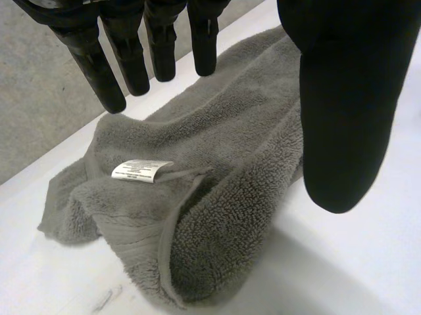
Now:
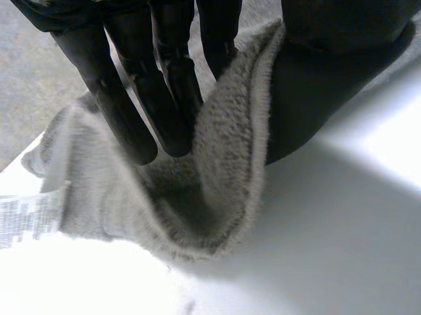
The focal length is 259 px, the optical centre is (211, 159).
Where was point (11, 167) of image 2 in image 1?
[0, 190]
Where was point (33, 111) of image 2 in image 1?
[31, 141]
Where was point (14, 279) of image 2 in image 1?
[20, 275]
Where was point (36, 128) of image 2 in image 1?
[30, 157]
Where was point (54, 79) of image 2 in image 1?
[56, 116]
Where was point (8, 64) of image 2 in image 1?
[19, 101]
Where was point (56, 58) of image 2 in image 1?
[61, 100]
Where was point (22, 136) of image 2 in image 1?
[16, 162]
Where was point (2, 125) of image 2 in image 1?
[0, 151]
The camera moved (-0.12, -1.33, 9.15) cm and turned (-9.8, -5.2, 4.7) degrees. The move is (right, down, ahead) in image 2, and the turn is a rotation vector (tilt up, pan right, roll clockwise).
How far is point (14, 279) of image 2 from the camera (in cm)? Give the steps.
In image 1: (20, 275)
Lens distortion: small
Corrected for the turn = (20, 275) rotated by (9.8, 5.2, -4.7) degrees = (71, 233)
Parallax in x = 71 - 14 = 57 px
Pixels from centre = 71 - 211 = -140 px
Depth = (focal length · move right - pixels from centre · move ahead) / parallax = (259 · (-0.12) - (-140) · 9.15) / 57 = (-31.08 - (-1281)) / 57 = 1249.92 / 57 = 21.9 cm
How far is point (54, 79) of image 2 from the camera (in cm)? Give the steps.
In image 1: (56, 116)
Lens distortion: small
Corrected for the turn = (56, 116) rotated by (9.8, 5.2, -4.7) degrees = (76, 84)
Parallax in x = 76 - 54 = 22 px
Pixels from centre = 76 - 211 = -135 px
Depth = (focal length · move right - pixels from centre · move ahead) / parallax = (259 · (-0.12) - (-135) · 9.15) / 22 = (-31.08 - (-1235.25)) / 22 = 1204.17 / 22 = 54.7 cm
